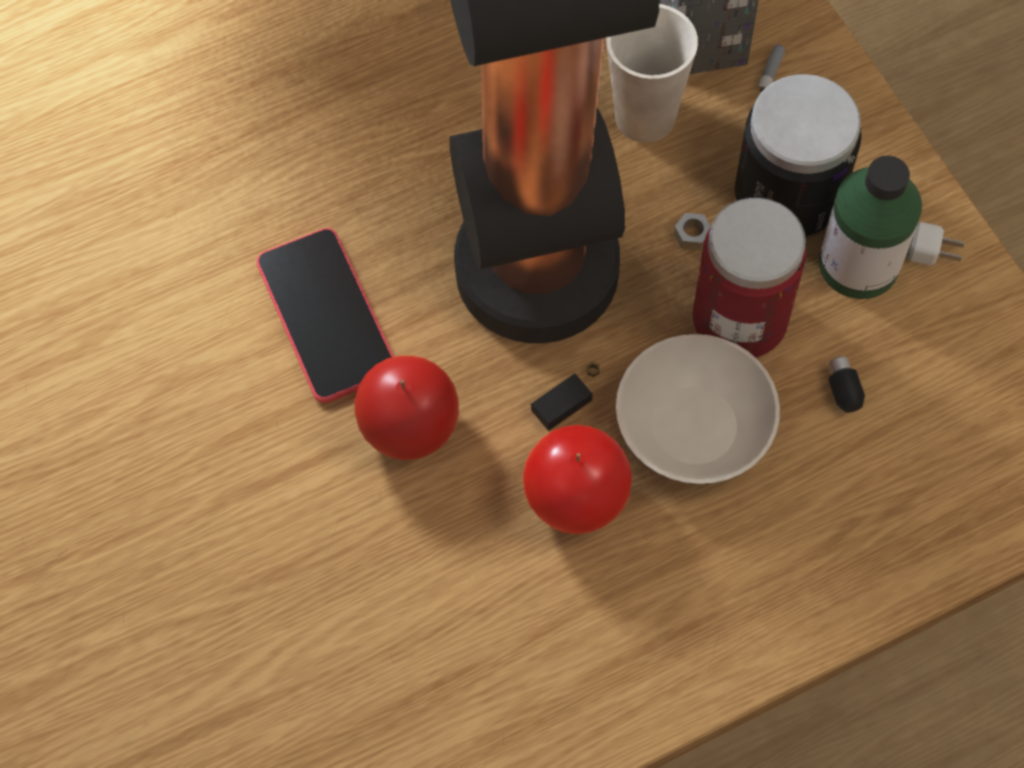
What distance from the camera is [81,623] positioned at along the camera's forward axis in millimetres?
1283

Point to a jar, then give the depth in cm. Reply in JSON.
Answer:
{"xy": [750, 274], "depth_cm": 124.8}

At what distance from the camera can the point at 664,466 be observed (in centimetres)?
131.0

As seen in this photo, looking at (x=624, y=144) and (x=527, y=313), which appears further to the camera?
(x=624, y=144)

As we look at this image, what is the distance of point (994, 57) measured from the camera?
8.178ft

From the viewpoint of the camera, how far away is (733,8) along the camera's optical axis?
4.594 feet

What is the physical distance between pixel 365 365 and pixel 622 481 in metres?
0.230

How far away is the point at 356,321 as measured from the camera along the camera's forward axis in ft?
4.506

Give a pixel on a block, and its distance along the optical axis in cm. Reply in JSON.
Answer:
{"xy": [561, 402], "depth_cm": 133.5}

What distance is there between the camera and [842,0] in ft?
8.330

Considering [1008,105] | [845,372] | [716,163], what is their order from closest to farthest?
[845,372], [716,163], [1008,105]

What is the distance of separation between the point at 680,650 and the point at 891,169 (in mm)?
378

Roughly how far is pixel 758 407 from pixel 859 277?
13.1cm

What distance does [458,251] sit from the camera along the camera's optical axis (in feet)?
4.487

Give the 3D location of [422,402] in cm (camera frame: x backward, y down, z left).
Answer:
(-127.7, 1.3, 6.5)

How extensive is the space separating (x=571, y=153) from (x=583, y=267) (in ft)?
0.681

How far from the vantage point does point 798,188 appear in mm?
1332

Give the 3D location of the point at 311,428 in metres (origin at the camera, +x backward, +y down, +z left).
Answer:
(-1.345, 0.034, 0.152)

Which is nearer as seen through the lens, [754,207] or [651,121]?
[754,207]
